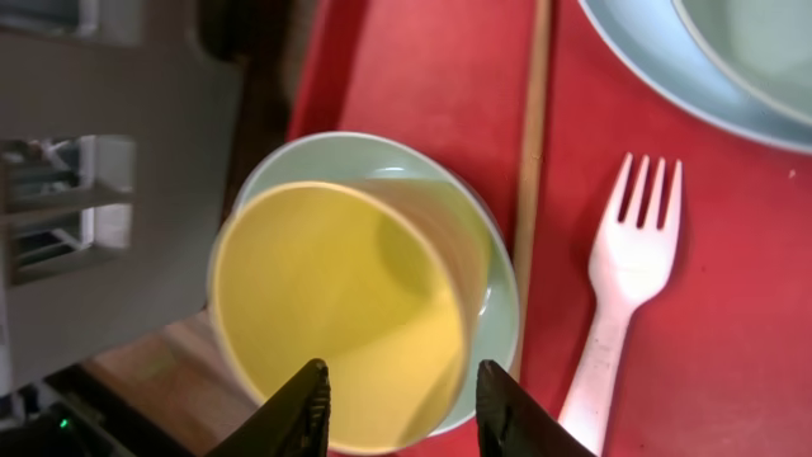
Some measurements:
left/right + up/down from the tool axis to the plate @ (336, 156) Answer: Left: 23 millimeters; up: 33 millimeters.
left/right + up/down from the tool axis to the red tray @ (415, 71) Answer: Right: 5 millimeters; up: 59 millimeters.
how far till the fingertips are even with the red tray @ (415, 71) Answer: 109 millimeters.
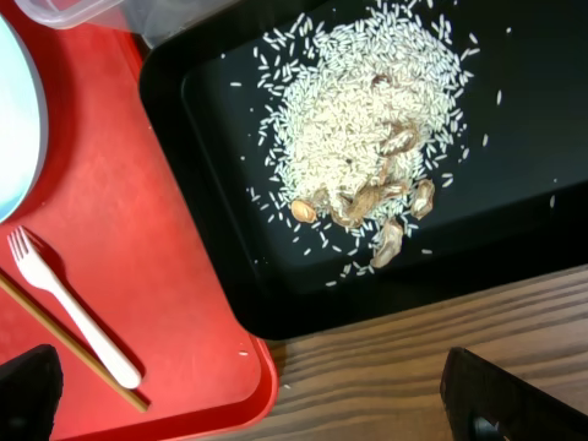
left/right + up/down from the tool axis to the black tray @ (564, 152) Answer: Right: 174 millimeters; up: 14 millimeters.
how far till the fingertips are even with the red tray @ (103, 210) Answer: 195 millimeters.
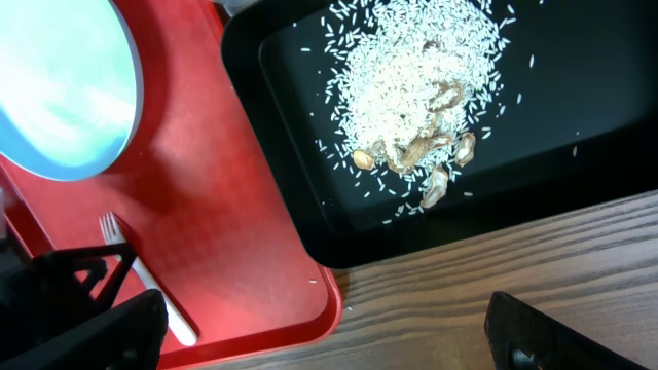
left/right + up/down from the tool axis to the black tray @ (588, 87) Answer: Right: 168 millimeters; up: 39 millimeters.
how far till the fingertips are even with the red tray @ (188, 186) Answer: 193 millimeters.
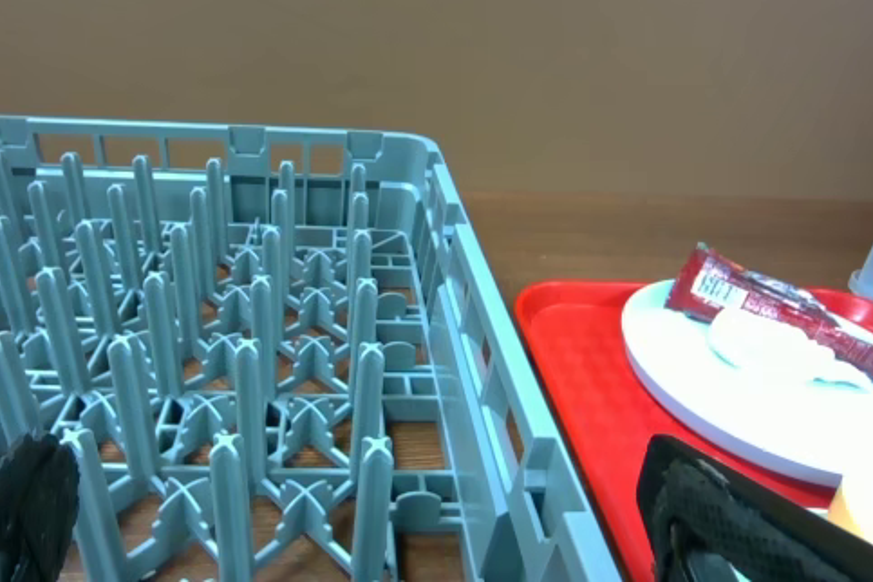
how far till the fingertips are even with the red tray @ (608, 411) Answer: 204 millimeters.
